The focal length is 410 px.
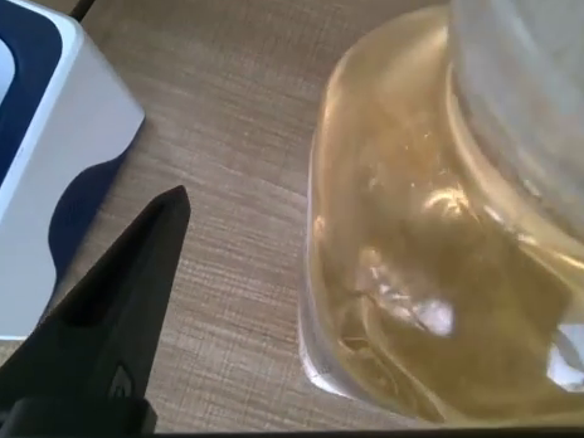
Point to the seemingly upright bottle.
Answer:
(456,246)

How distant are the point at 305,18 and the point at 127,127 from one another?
109mm

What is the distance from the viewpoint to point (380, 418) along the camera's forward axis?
170 mm

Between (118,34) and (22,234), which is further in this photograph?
(118,34)

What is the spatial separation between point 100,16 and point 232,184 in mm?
108

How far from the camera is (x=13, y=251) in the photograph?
12.6 cm

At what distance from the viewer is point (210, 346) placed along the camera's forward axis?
174 millimetres

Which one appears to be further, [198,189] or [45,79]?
[198,189]

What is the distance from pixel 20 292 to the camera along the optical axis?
0.135 meters

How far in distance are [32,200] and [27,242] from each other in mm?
14

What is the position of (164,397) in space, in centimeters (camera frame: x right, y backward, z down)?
(-5.1, -16.8, 7.2)

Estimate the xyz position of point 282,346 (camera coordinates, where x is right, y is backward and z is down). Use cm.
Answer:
(-0.4, -17.5, 5.4)

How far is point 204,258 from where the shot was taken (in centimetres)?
18.2

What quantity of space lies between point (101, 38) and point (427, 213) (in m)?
0.178

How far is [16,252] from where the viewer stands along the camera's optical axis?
0.128 metres

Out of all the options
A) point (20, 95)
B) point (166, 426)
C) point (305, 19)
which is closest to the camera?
point (20, 95)

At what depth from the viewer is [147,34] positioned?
0.206 metres

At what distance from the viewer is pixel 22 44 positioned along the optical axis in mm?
124
